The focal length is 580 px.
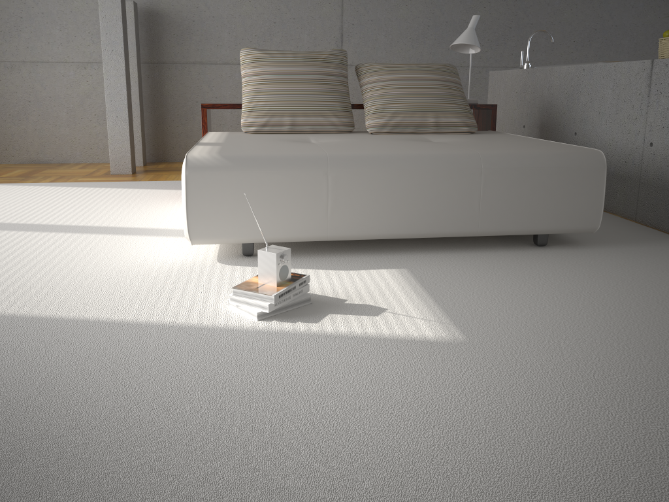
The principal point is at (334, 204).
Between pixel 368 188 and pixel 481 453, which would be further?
pixel 368 188

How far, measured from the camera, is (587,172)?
296 cm

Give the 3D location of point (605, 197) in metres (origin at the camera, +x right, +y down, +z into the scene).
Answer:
(1.89, -0.05, 4.02)

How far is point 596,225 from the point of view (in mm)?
3026

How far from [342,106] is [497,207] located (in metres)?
1.52

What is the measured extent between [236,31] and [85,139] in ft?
6.76

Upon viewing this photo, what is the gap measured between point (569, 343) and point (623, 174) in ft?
7.58

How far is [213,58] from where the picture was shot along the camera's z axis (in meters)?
6.41

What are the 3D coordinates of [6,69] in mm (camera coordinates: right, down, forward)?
(-3488, -1435, 6136)

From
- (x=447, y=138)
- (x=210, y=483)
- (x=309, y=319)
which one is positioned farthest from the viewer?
(x=447, y=138)

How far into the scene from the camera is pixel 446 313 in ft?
7.13

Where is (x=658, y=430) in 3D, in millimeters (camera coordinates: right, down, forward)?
(803, 559, 1432)

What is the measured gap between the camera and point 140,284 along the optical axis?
2479mm

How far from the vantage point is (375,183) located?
9.24ft

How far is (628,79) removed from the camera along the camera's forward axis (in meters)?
3.76

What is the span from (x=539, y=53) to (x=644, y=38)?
4.47ft

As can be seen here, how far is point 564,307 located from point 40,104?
5.91 m

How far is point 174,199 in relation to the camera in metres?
4.38

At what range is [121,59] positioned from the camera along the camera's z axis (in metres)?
5.39

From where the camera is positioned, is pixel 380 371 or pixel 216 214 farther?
pixel 216 214

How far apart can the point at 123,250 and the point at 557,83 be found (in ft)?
11.6

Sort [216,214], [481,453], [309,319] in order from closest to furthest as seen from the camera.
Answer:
[481,453], [309,319], [216,214]

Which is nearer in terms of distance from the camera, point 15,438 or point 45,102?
point 15,438
